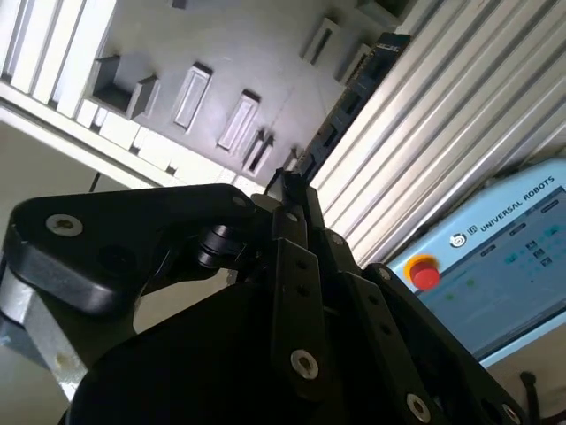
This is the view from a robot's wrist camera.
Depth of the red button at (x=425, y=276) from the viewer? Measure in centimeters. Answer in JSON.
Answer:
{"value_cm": 36.2}
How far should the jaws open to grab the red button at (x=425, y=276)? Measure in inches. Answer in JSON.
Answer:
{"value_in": 1.1}
